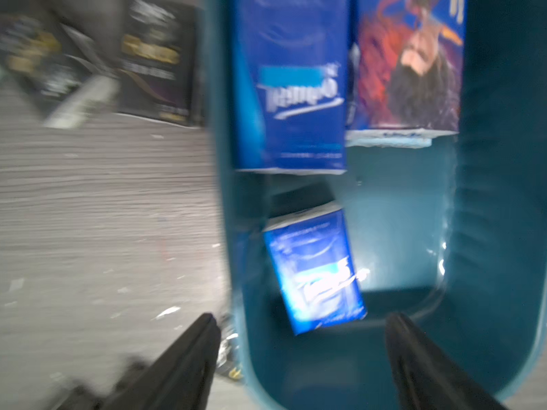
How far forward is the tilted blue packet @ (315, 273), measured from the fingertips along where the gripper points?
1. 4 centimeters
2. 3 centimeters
1
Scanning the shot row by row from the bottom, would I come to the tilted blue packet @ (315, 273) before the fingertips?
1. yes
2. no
2
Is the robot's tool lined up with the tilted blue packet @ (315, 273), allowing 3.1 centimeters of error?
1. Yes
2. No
1
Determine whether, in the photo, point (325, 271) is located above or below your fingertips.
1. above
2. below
1
